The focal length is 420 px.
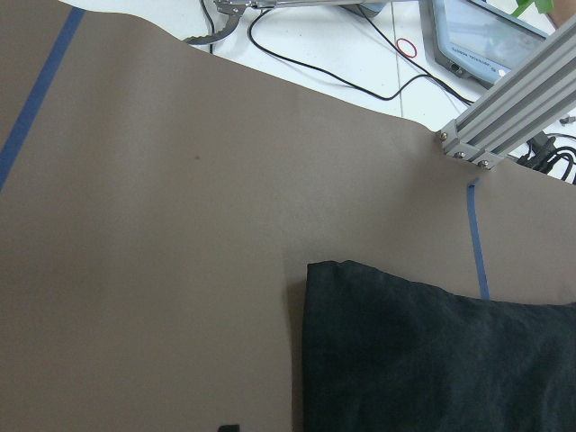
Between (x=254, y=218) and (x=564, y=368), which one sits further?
(x=564, y=368)

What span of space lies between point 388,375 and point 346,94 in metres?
0.41

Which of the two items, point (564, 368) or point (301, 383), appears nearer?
point (301, 383)

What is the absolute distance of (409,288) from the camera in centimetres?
35.1

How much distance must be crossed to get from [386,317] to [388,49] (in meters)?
0.51

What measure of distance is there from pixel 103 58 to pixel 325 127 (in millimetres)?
200

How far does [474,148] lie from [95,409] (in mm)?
401

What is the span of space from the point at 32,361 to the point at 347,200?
0.850 feet

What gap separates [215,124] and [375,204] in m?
0.16

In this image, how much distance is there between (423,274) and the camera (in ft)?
1.21

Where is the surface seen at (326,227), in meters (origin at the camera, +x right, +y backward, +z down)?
(0.032, -0.351, 0.007)

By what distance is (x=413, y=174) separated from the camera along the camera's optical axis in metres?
0.42

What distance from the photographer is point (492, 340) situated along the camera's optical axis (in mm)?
362

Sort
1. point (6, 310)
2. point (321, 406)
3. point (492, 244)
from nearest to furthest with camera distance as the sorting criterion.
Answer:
point (6, 310), point (321, 406), point (492, 244)

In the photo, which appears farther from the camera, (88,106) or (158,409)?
(88,106)

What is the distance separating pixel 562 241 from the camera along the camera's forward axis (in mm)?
464

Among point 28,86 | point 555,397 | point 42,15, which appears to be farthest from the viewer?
point 555,397

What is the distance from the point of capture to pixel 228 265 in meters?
0.30

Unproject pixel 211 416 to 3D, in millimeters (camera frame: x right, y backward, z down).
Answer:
(-47, -256, 121)

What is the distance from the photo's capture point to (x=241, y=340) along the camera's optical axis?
0.928 feet

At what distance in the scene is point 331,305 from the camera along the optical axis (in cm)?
31.4

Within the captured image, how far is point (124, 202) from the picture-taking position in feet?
0.96

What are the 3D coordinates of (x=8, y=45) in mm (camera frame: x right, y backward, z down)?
(-210, -312, -130)
